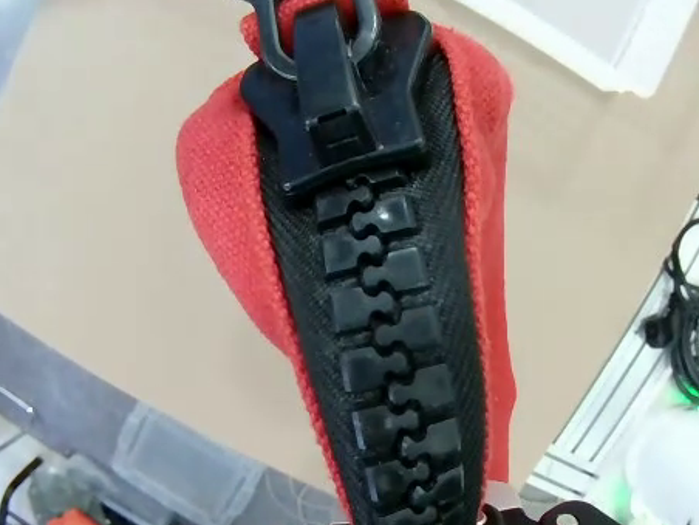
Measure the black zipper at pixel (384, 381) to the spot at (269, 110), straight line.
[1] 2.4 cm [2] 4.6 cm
[2]
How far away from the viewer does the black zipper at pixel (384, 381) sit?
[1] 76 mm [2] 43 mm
[1]
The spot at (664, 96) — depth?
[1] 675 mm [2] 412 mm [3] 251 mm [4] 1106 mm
[2]
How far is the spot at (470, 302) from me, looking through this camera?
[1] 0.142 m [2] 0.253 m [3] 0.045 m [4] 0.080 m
[4]
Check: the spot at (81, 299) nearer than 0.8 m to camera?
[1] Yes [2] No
[1]
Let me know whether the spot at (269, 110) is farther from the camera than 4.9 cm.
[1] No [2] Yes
[2]
